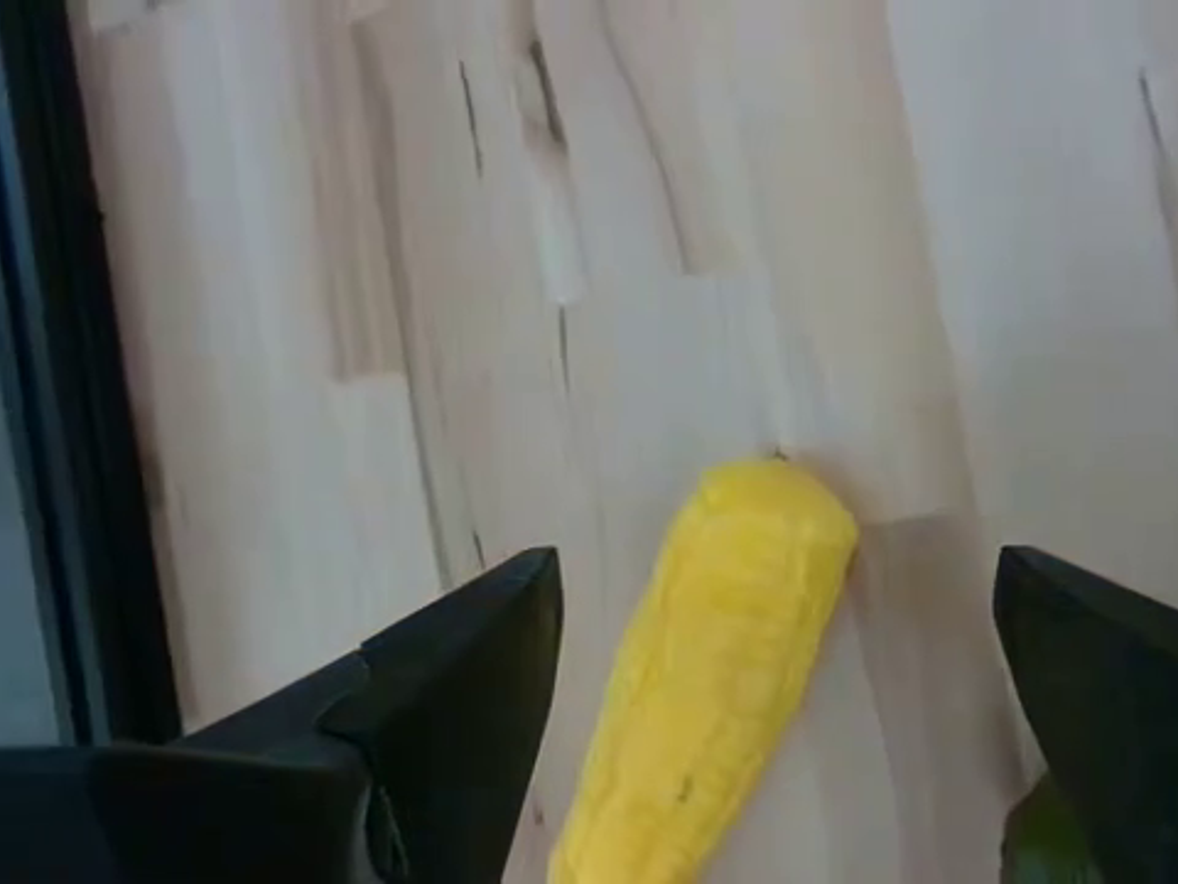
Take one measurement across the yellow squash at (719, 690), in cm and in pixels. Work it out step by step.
Physical span: about 3.4 cm
Endpoints: (620, 654), (791, 716)
Span in pixels = sqrt((791 - 620)^2 + (716 - 654)^2) = 182 px
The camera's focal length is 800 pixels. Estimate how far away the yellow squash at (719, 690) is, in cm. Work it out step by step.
Depth = focal length * physical span / span in pixels = 800 * 3.4 / 182 = 14.9 cm
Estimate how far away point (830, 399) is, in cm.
17.1
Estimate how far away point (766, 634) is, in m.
0.140
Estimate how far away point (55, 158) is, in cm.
22.6
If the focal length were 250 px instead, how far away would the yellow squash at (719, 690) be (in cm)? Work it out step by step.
Depth = focal length * physical span / span in pixels = 250 * 3.4 / 182 = 4.7 cm
